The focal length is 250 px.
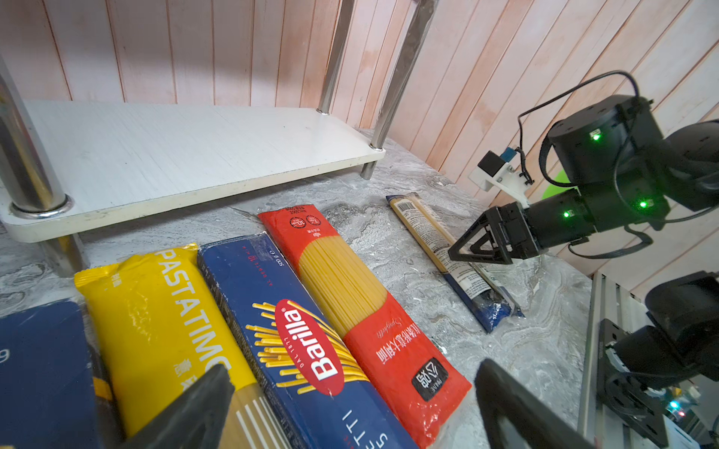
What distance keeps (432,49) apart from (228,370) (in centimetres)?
88.9

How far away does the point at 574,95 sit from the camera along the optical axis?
1.857 feet

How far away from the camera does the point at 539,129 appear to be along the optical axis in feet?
2.037

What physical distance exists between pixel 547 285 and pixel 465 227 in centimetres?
17.6

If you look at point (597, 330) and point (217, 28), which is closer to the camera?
point (597, 330)

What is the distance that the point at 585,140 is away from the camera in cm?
24.8

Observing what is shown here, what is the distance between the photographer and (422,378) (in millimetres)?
225

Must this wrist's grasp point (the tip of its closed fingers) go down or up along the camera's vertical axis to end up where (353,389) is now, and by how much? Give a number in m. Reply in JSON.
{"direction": "down", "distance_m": 0.059}

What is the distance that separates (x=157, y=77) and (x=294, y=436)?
1.861ft

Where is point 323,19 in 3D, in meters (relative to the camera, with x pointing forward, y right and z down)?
(0.584, -0.067, -0.461)

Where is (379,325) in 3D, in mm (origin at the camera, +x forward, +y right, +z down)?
(252, 27, 88)

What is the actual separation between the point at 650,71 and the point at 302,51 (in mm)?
710

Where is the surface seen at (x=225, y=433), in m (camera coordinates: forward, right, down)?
(0.151, -0.076, 0.114)

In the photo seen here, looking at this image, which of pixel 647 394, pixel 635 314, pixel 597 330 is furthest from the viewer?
pixel 635 314

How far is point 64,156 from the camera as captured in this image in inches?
8.91

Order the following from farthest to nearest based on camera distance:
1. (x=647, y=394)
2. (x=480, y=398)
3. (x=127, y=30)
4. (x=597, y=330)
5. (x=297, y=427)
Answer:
(x=597, y=330)
(x=127, y=30)
(x=647, y=394)
(x=297, y=427)
(x=480, y=398)

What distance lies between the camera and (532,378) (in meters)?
0.304

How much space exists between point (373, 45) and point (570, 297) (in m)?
0.746

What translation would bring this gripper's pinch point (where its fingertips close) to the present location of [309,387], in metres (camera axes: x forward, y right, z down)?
(0.087, -0.030, 0.054)

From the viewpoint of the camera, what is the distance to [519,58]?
615 millimetres

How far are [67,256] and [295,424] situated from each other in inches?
8.87

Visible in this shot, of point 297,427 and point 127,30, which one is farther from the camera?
point 127,30

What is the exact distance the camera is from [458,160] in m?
0.774

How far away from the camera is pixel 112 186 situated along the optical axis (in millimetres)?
219

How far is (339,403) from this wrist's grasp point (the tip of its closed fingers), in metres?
0.106

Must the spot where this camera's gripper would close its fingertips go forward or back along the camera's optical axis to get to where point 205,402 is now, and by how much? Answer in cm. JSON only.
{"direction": "back", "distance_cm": 1.9}
